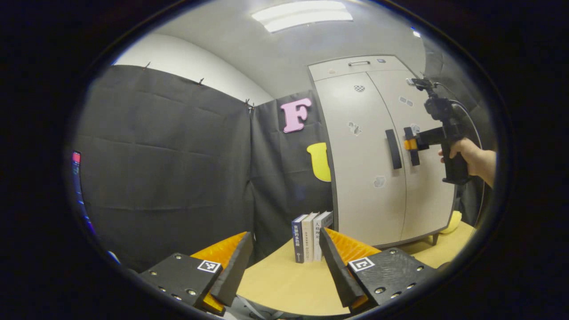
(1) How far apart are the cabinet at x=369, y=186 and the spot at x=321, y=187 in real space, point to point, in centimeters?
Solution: 57.9 centimeters
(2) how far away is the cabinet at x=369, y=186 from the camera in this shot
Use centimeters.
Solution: 41.4 centimeters
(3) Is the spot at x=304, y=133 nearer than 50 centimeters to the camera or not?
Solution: nope
